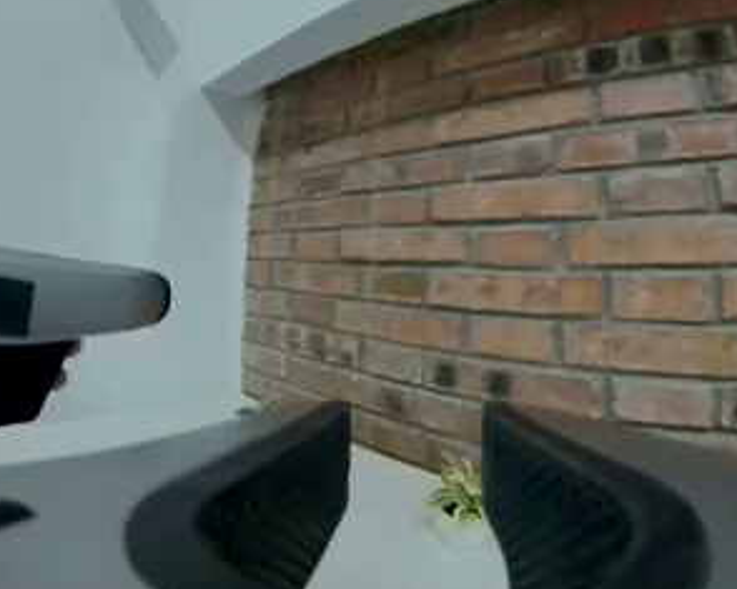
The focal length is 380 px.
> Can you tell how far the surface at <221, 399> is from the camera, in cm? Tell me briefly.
79.4 centimetres, roughly.
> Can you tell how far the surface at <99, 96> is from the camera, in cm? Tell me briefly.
68.3 centimetres, roughly.
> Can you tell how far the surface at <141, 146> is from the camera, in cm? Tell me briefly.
75.2 centimetres, roughly.
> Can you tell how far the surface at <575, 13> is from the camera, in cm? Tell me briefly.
36.3 centimetres, roughly.
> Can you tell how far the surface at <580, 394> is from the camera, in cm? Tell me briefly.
39.9 centimetres, roughly.
